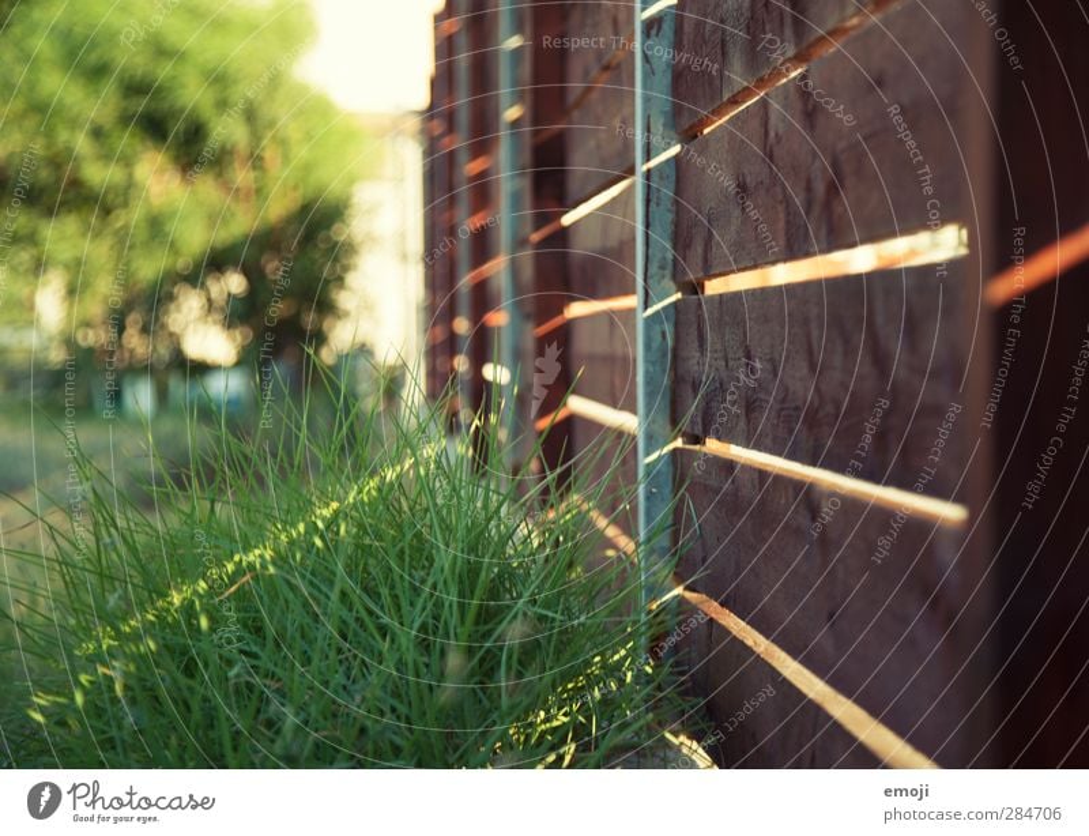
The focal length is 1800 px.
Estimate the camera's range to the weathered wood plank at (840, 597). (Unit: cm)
112
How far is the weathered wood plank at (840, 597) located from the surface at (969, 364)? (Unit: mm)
193
